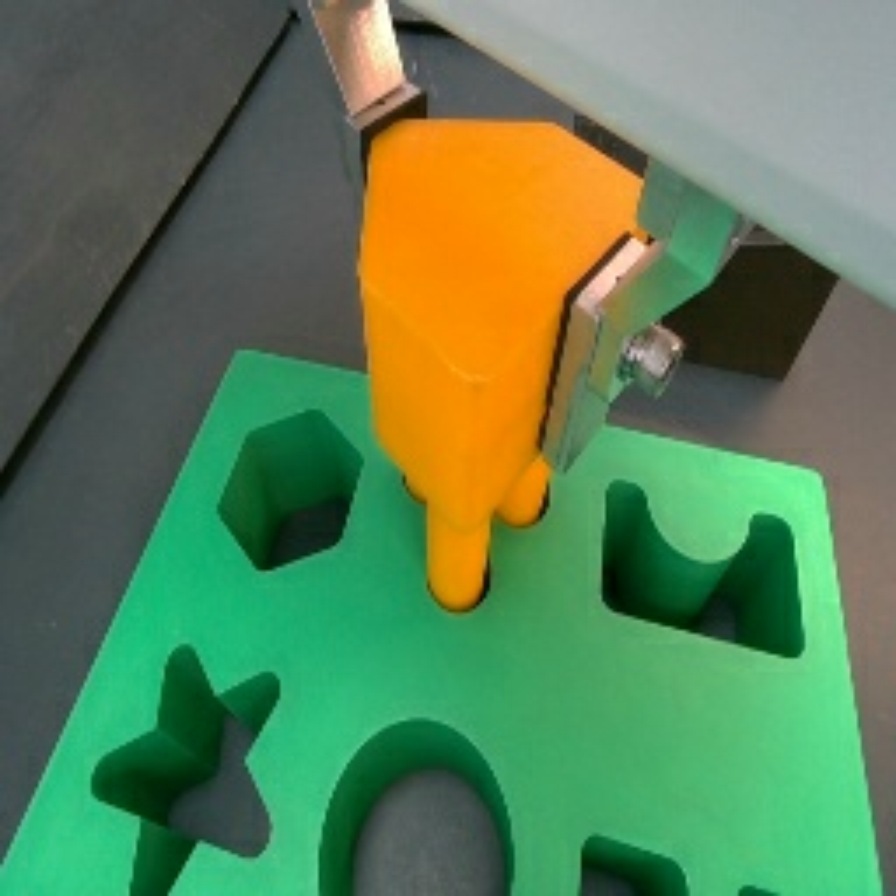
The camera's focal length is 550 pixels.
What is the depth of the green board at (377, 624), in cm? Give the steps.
Physical size: about 23.1 cm
Opposite edges: (113, 624), (841, 624)
Size in the image = 841 - 113 = 728 px
Depth = focal length * physical size / size in the image = 550 * 23.1 / 728 = 17.5 cm
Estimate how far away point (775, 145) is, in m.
0.061
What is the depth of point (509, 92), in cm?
39.9
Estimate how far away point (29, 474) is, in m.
0.271
